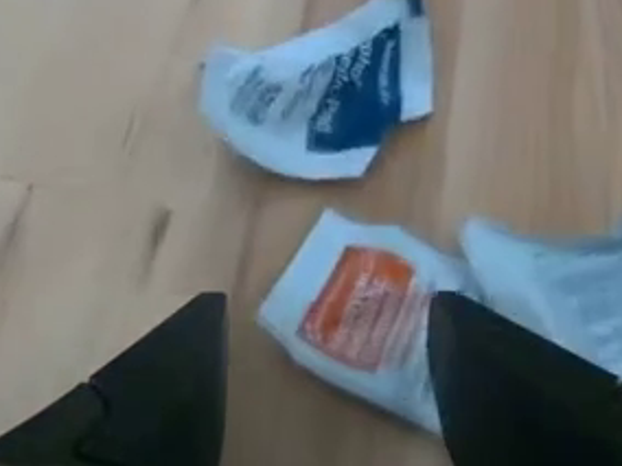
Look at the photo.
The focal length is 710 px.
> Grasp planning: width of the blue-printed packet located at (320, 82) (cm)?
5
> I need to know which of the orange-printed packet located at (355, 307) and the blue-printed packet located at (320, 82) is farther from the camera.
blue-printed packet
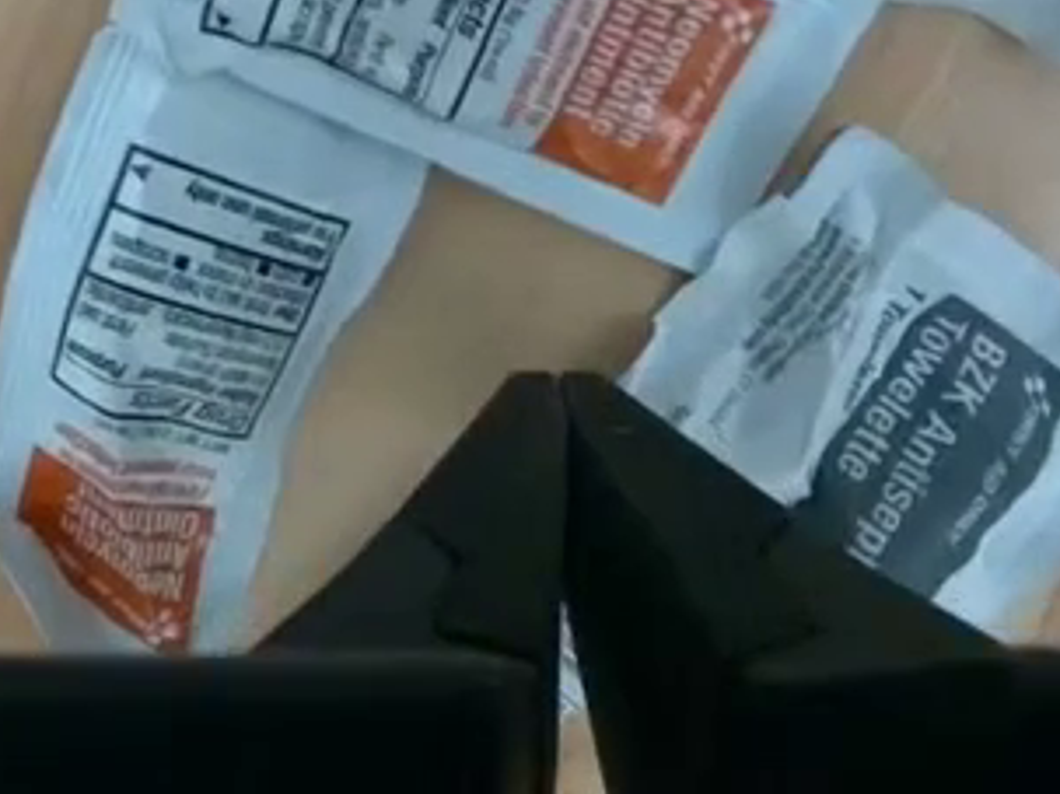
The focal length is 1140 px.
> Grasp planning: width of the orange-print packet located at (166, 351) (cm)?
3
